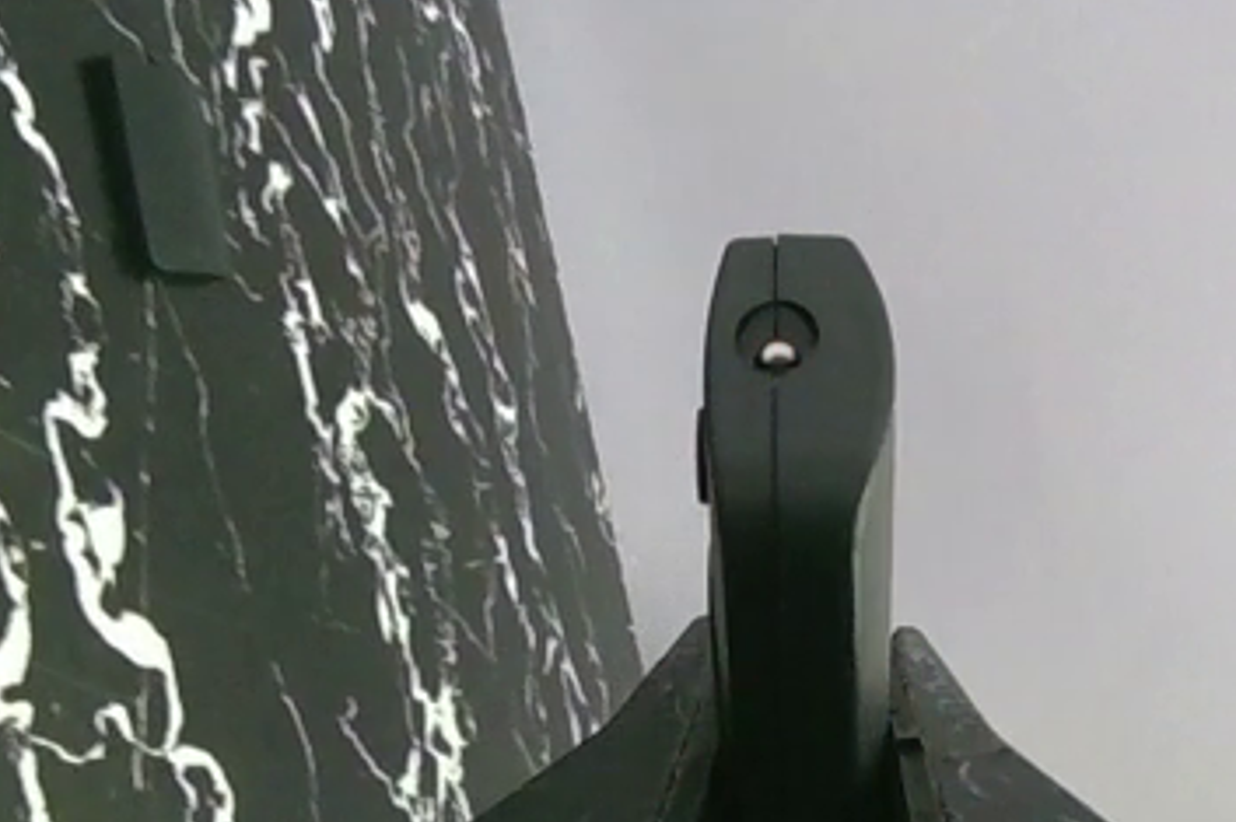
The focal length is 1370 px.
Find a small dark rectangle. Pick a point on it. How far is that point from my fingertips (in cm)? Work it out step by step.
Where the fingertips would meet: pixel (803, 655), depth ≈ 14.9 cm
Small dark rectangle: pixel (159, 152), depth ≈ 36.3 cm
Forward = object depth − fingertip depth = 36.3 − 14.9 = 21.4 cm
Right of the fingertips ≈ -17.5 cm
Down from the fingertips ≈ -10.7 cm
Straight-line distance = √(forward² + right² + down²) = √(21.4² + (-17.5)² + (-10.7)²) = 29.6 cm
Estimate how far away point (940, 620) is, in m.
0.788
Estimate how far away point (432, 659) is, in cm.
48.5
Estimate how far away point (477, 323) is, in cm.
57.8
